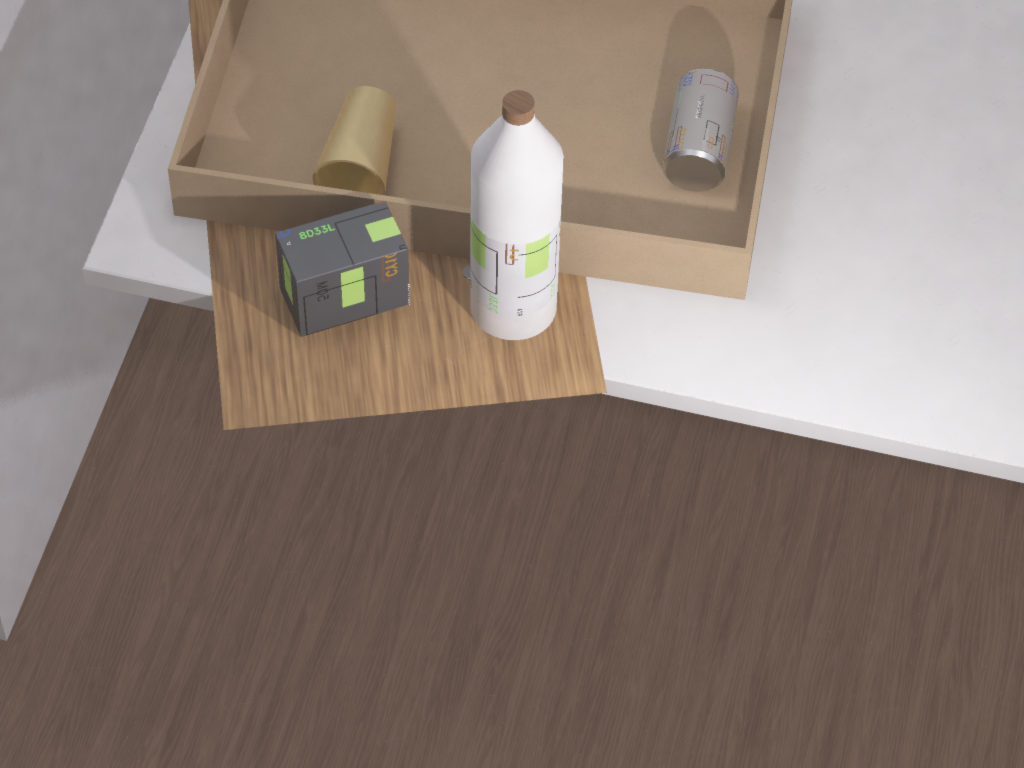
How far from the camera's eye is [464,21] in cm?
299.6

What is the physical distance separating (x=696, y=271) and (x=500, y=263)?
226 mm

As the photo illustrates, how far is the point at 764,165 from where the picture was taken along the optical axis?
2.788 metres

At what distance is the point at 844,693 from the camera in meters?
3.458

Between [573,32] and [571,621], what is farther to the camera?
[571,621]

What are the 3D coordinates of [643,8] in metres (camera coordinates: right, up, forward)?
(0.146, 0.416, 3.012)

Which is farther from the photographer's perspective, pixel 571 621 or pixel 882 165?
pixel 571 621

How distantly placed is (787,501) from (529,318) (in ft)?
3.268

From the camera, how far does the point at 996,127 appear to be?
2.921 m

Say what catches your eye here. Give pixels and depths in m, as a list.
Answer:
- box (343, 268): 2.681 m
- cup (359, 143): 2.795 m

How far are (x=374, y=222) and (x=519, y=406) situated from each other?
1025mm

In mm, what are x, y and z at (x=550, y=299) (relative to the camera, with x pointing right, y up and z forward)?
(39, 85, 2723)

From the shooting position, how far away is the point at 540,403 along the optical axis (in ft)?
12.186

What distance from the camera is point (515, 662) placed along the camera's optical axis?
3.478 metres

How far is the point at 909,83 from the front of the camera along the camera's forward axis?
9.700 ft

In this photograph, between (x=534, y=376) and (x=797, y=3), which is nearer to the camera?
(x=534, y=376)

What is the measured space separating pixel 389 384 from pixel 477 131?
342mm

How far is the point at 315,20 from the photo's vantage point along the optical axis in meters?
2.994
